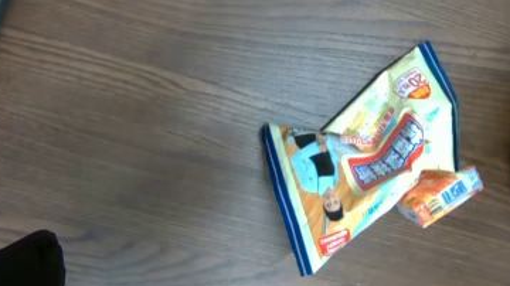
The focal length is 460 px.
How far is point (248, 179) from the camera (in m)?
0.451
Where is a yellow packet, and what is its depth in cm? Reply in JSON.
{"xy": [344, 167], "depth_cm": 42.0}
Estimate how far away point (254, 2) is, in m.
0.458
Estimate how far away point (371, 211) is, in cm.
39.9
